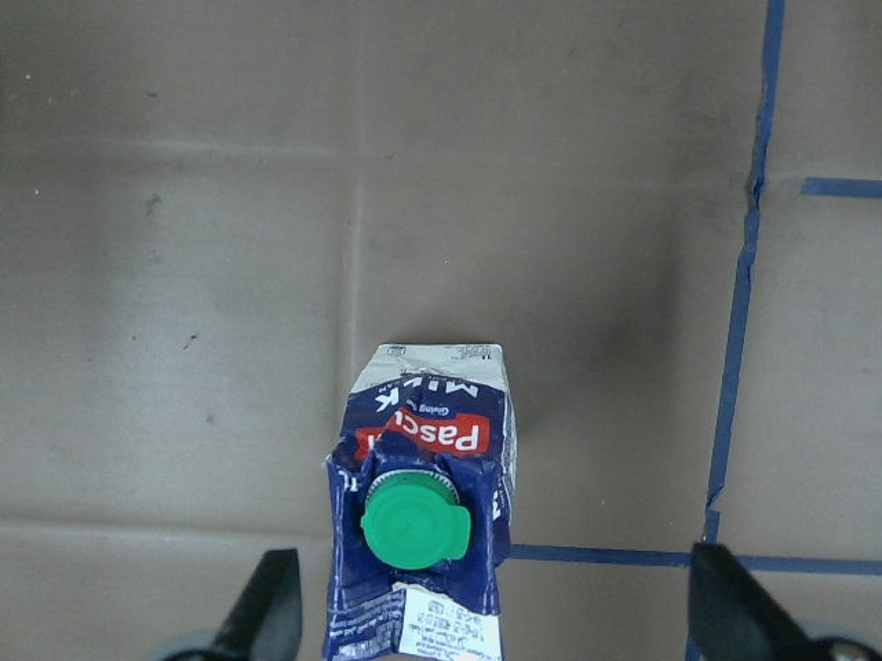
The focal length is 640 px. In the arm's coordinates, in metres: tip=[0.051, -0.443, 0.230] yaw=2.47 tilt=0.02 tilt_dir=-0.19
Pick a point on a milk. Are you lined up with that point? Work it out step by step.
Milk: at (421, 537)
Going straight down, the gripper lands at: (483, 493)
Gap right in the picture ≈ -0.021 m
Gap up in the picture ≈ -0.015 m
Picture right, in the arm's axes = (cos(yaw), sin(yaw)) = (cos(2.47), sin(2.47)) = (-0.783, 0.622)
Picture up, in the arm's axes = (-sin(yaw), cos(yaw)) = (-0.622, -0.783)
Move = gap right × picture right + gap up × picture up = -0.021 × (-0.783, 0.622) + (-0.015) × (-0.622, -0.783) = (0.026, -0.001) m
Target = tip + move = (0.051, -0.443) + (0.026, -0.001) = (0.077, -0.444) m
Length of the move = √(0.026² + (-0.001)²) = 0.026 m
Lined up (within 0.02 m)? 0.026 ≥ 0.02, so no
